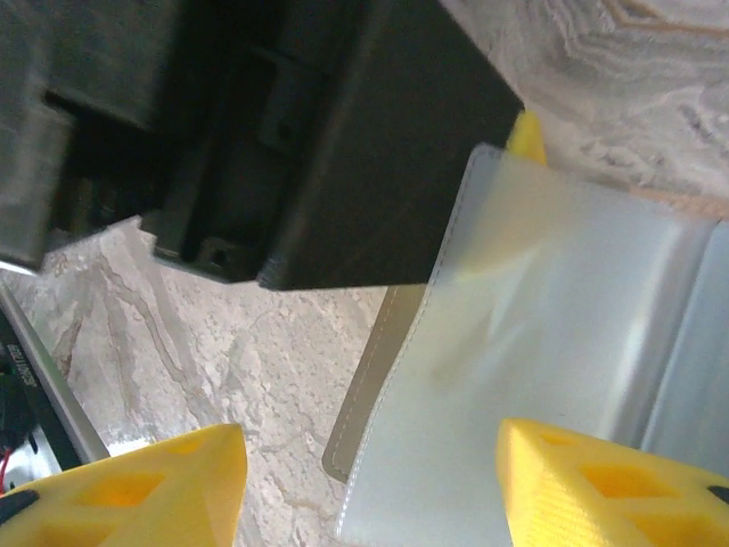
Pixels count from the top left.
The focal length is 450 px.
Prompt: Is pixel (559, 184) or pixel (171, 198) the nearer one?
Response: Pixel (171, 198)

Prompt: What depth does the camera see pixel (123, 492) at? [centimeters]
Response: 7 cm

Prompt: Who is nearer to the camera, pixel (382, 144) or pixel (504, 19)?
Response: Pixel (382, 144)

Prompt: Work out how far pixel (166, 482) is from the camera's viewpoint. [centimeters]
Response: 7 cm

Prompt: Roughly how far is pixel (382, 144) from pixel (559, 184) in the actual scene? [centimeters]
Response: 6 cm

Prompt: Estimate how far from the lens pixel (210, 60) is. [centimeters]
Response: 7 cm

